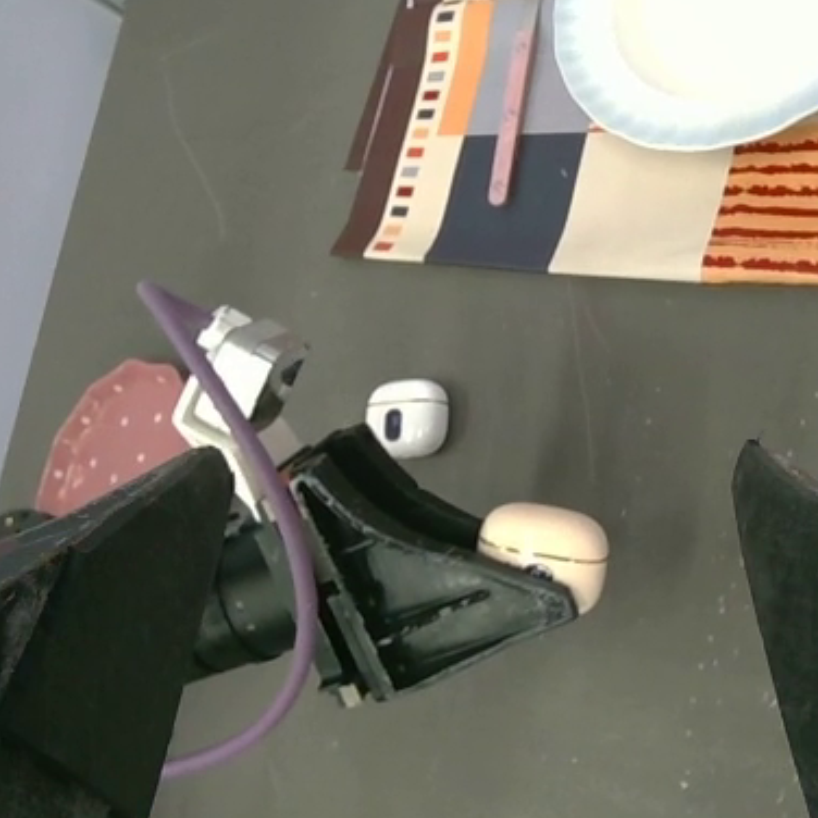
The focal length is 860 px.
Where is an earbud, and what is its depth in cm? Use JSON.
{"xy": [558, 544], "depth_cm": 34.1}
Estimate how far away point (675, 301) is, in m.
0.444
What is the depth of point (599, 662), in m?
0.416
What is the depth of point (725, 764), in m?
0.373
